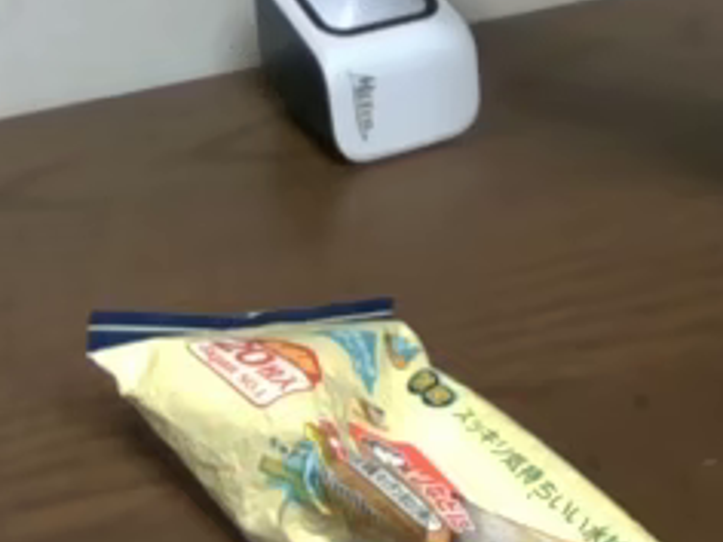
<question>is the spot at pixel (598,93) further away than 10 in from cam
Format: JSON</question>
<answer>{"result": true}</answer>
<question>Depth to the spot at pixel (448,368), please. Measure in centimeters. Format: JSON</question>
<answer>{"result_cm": 38.3}</answer>
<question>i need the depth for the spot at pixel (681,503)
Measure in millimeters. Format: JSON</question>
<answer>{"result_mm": 324}</answer>
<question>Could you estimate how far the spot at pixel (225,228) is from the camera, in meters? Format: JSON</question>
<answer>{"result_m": 0.470}</answer>
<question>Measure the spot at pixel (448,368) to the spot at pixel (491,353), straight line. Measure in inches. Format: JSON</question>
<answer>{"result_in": 0.8}</answer>
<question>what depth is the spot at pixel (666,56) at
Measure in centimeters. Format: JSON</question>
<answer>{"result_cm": 63.1}</answer>
